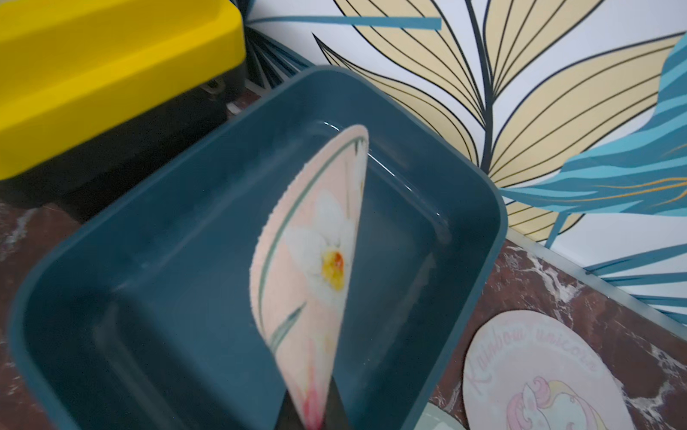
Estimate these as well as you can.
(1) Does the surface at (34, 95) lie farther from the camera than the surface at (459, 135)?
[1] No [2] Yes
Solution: 1
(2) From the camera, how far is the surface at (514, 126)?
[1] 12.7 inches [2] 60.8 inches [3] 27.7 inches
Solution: 1
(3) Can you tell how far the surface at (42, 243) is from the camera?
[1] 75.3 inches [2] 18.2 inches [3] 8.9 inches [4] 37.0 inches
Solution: 3
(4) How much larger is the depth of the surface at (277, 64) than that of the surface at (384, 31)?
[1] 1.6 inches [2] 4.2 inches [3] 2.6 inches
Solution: 3
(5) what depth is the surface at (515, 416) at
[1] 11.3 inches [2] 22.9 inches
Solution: 1
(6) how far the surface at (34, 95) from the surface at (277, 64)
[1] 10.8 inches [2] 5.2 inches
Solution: 1
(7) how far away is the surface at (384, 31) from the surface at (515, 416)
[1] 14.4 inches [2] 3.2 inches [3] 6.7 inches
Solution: 1
